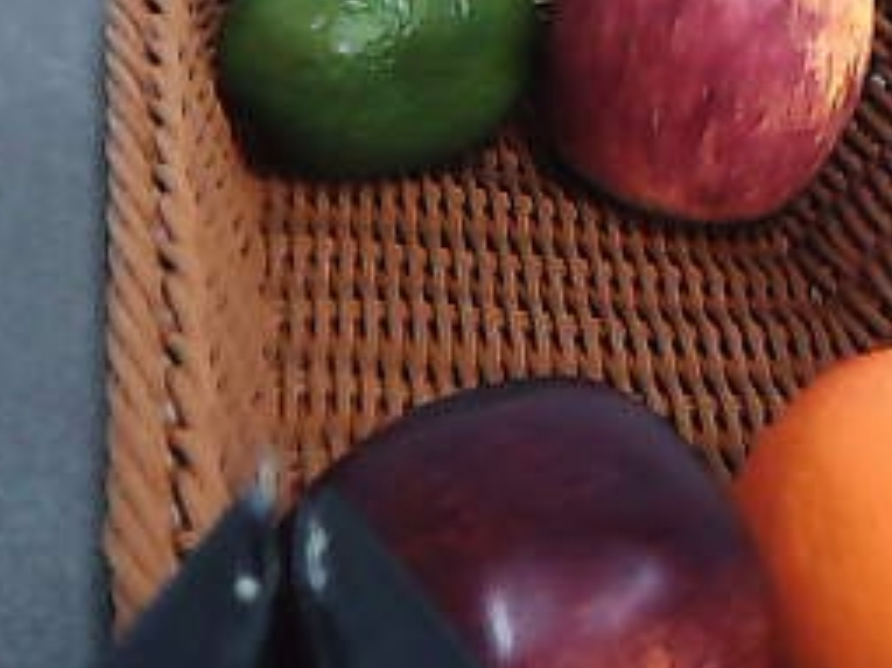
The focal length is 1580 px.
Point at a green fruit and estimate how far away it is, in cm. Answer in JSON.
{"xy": [376, 50], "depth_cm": 33.7}
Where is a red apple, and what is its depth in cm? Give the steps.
Position in the image: (711, 26)
Opposite edges: (554, 27), (854, 98)
Size in pixels = √((854 - 554)² + (98 - 27)²) = 308 px
Physical size ≈ 6.6 cm
Depth = focal length × physical size / size in pixels = 1580 × 6.6 / 308 = 33.9 cm
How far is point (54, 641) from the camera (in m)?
0.259
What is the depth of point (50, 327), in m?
0.324
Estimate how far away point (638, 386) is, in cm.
32.2
